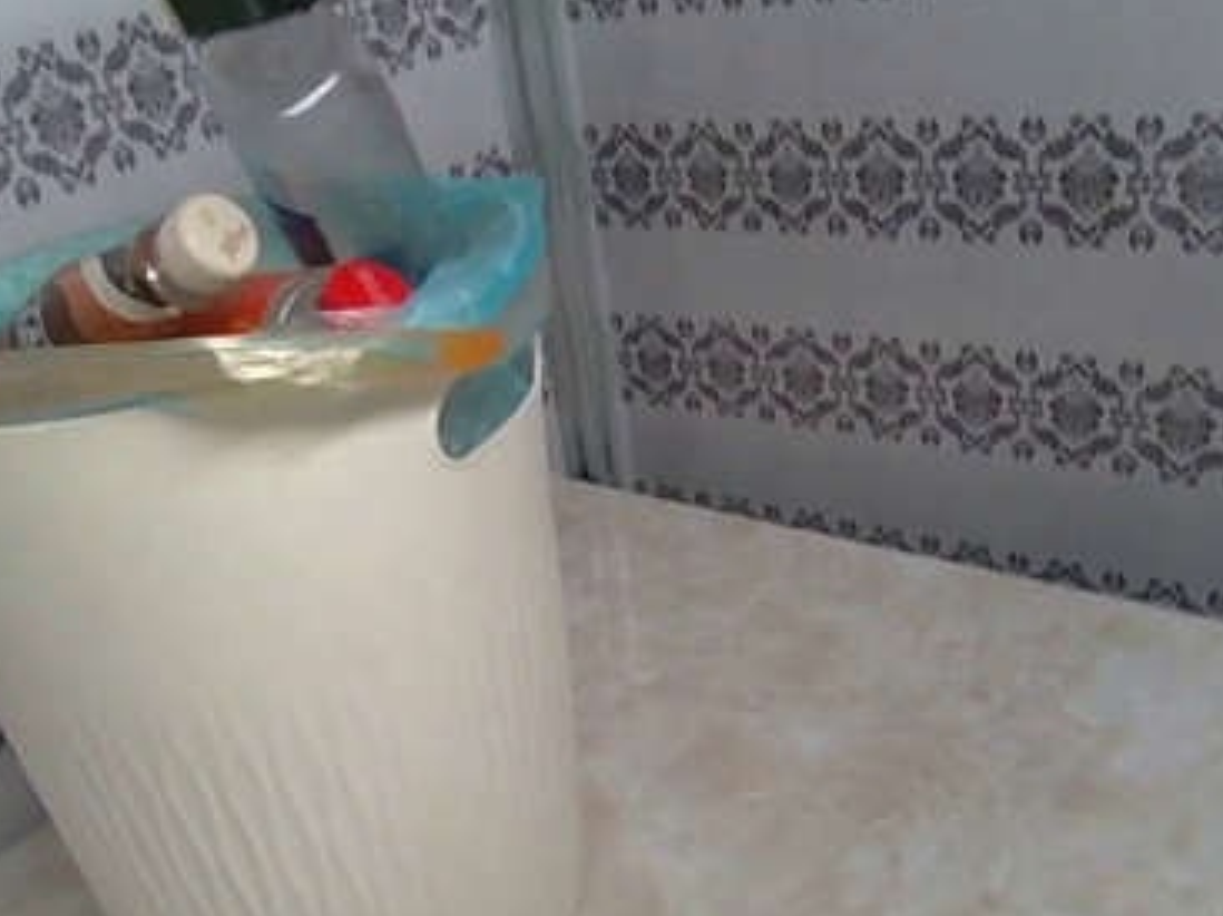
Prompt: Were the ridged white cap at (208, 245) exchanged with an item placed at the very middle of the picture, in which direction, left or right, would the ridged white cap at (208, 245) be carried?
1: right
2: left
Response: 1: right

Prompt: If the left half of the photo were blacked out, could you still see the bin at (265, 640)?
1: no
2: yes
Response: 1: no

Prompt: In standard image coordinates, where y grows downward, which of the bottle at (302, 105) or the ridged white cap at (208, 245) has the smaller y value?
1: the bottle
2: the ridged white cap
Response: 1: the bottle

Prompt: Hit the bin at (265, 640) from its left side, as seen in the image: would it move toward the picture's middle?
1: no
2: yes
Response: 2: yes

